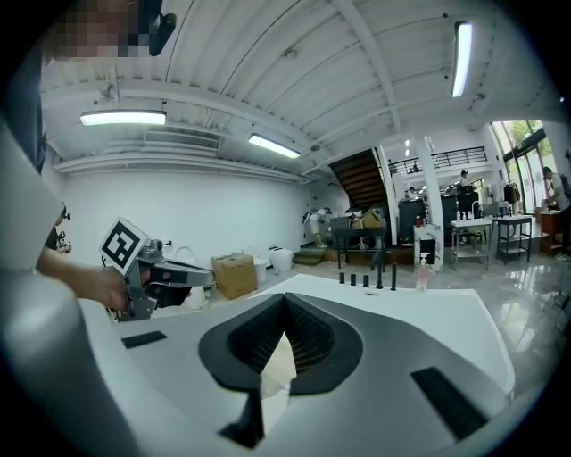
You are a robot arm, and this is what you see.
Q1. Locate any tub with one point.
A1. <281, 260>

